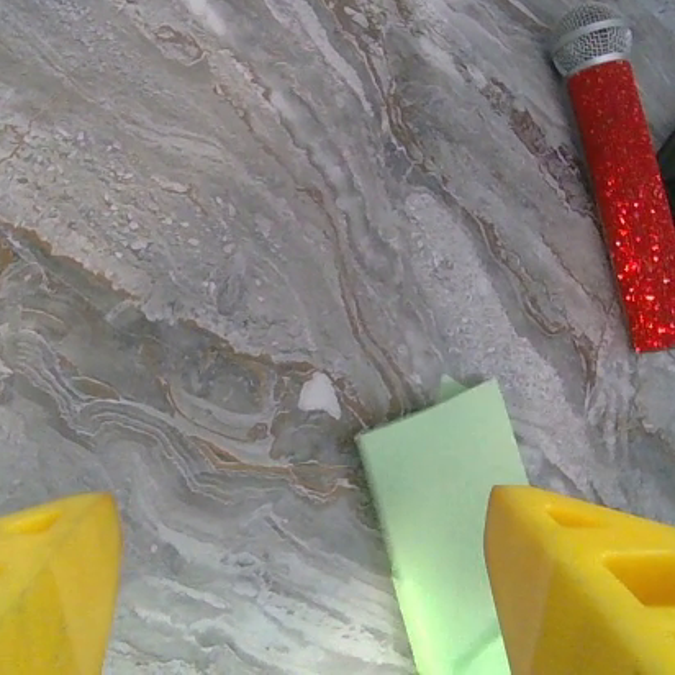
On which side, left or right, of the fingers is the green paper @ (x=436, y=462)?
Right.
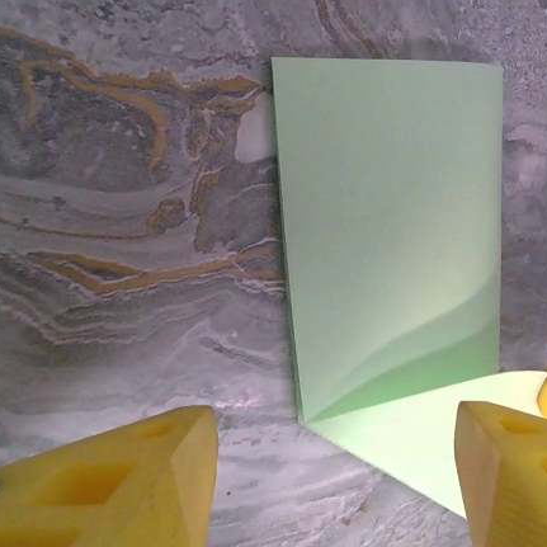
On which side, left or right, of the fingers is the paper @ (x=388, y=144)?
Right.
